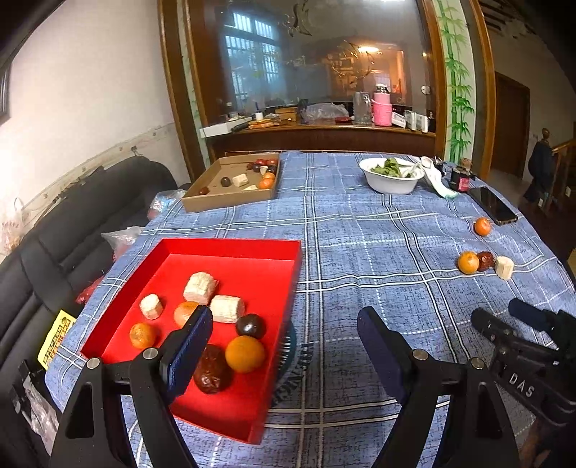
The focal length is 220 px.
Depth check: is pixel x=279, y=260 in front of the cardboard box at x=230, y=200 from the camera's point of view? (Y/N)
Y.
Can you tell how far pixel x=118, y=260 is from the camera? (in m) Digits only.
0.346
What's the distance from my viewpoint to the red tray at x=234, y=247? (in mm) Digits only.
311
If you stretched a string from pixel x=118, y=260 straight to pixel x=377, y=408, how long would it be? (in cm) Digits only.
46.8
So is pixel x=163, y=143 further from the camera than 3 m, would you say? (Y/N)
N.
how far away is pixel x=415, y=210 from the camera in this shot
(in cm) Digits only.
36.1
